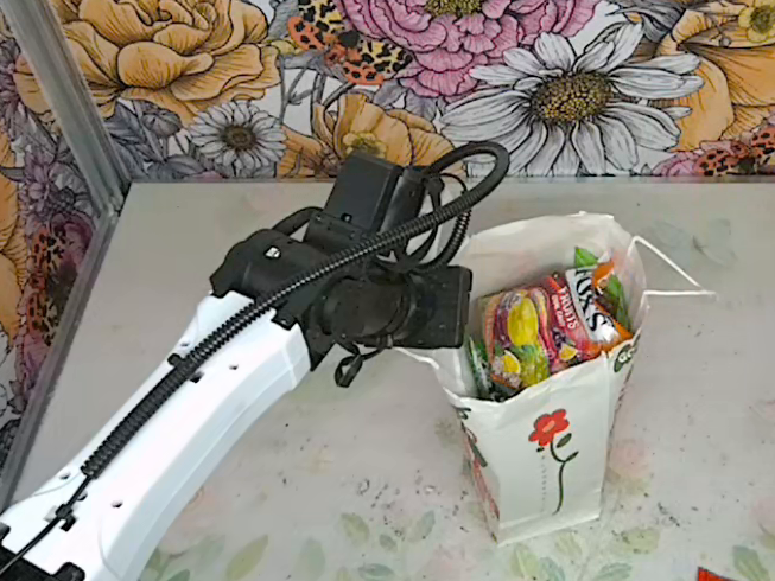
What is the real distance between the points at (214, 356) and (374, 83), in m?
0.693
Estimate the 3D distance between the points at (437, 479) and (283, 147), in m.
0.521
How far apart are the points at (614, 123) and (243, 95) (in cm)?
48.2
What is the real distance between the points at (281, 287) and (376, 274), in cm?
12.9
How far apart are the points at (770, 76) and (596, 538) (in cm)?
61.5
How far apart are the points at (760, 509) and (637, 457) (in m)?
0.136
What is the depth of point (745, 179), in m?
1.294
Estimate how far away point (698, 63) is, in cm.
112.6
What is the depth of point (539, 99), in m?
1.166
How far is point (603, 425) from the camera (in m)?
0.791
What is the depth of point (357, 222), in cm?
60.0
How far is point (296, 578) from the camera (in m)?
0.890
